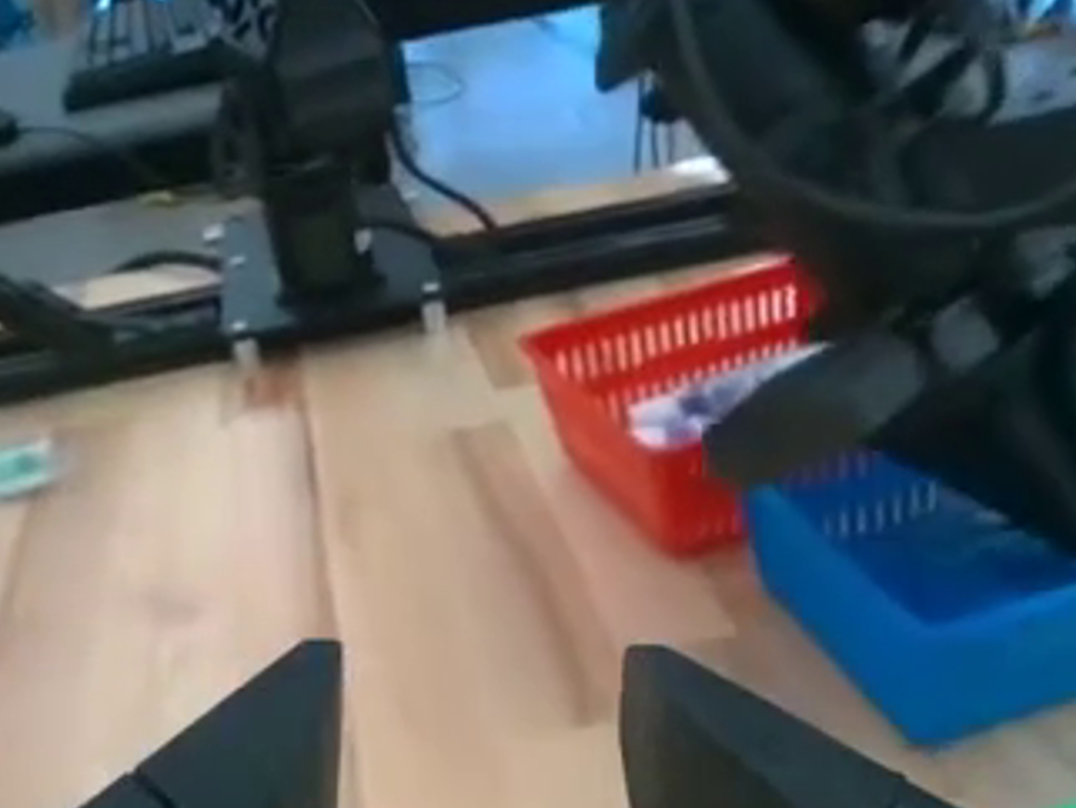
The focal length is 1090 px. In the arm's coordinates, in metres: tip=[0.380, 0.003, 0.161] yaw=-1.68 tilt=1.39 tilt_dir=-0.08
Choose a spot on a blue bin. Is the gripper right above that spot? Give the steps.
Blue bin: pixel (977, 626)
Where the gripper would land: below the image
Offset right in the image ≈ 0.121 m
Offset up in the image ≈ 0.141 m
Image right, in the arm's axes = (cos(yaw), sin(yaw)) = (cos(-1.68), sin(-1.68)) = (-0.109, -0.994)
Image up, in the arm's axes = (-sin(yaw), cos(yaw)) = (0.994, -0.109)
Move = offset right × image right + offset up × image up = 0.121 × (-0.109, -0.994) + 0.141 × (0.994, -0.109) = (0.127, -0.136) m
Goal = tip + move = (0.380, 0.003) + (0.127, -0.136) = (0.507, -0.133) m
Distance to move = √(0.127² + (-0.136)²) = 0.186 m
Lined up (within 0.02 m)? 0.186 ≥ 0.02, so no
